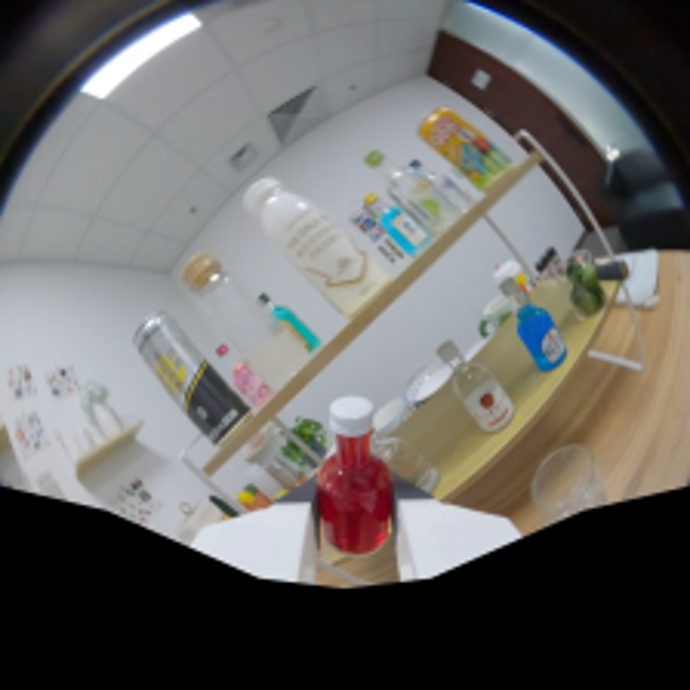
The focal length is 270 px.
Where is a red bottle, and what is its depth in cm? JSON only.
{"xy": [352, 488], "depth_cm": 9.1}
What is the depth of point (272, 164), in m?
1.877
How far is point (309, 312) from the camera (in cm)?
201.4
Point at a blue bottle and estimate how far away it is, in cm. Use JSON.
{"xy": [537, 328], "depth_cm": 19.9}
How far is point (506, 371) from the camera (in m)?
0.279
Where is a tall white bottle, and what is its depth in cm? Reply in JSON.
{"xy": [324, 254], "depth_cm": 19.5}
